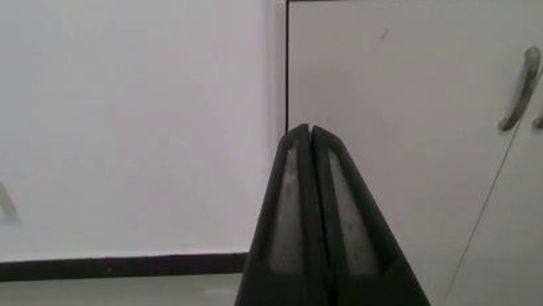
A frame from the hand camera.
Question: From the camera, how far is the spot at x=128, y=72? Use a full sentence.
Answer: From the lens, the spot at x=128, y=72 is about 62.6 cm away.

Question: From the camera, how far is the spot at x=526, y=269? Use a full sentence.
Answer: From the lens, the spot at x=526, y=269 is about 56.8 cm away.

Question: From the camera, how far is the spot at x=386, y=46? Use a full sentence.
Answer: From the lens, the spot at x=386, y=46 is about 35.1 cm away.

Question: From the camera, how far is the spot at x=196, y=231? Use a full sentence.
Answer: From the lens, the spot at x=196, y=231 is about 82.8 cm away.

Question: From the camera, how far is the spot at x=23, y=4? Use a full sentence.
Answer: From the lens, the spot at x=23, y=4 is about 56.1 cm away.

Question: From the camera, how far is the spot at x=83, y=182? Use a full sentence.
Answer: From the lens, the spot at x=83, y=182 is about 73.8 cm away.

